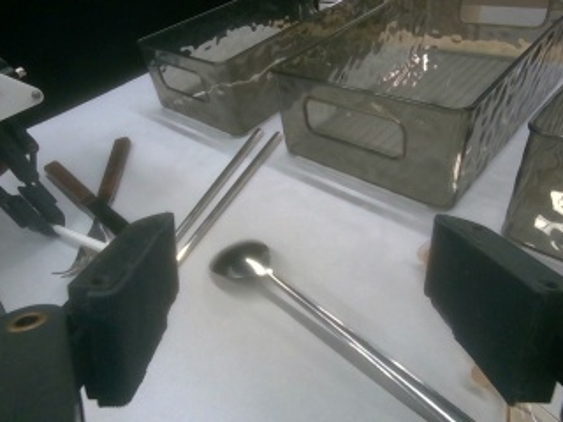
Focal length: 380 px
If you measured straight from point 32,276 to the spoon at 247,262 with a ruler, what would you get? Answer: 16.7 centimetres
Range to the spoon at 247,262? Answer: 24.2 centimetres
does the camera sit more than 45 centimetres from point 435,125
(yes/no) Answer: no
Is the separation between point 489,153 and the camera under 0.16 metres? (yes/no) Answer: no
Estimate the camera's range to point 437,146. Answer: 23.3 centimetres
